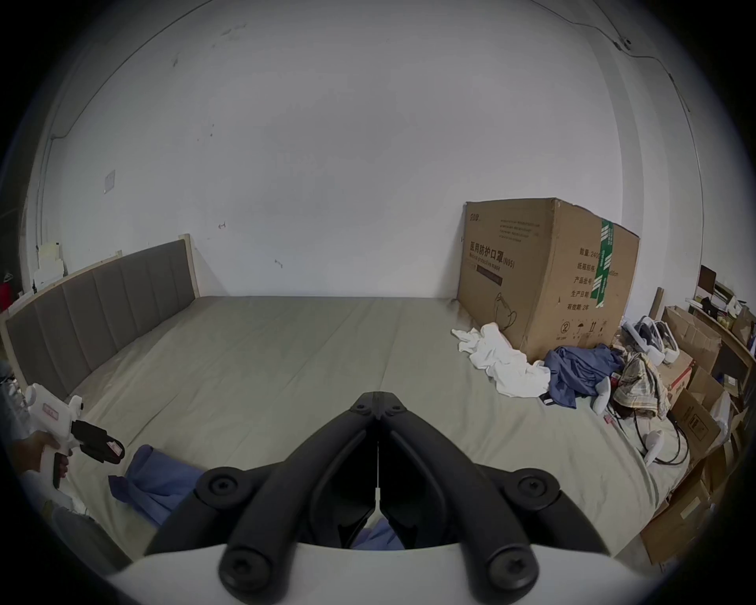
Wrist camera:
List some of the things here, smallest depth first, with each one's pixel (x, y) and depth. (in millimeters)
1. large cardboard box: [551, 273]; 468 mm
2. white cloth: [489, 350]; 611 mm

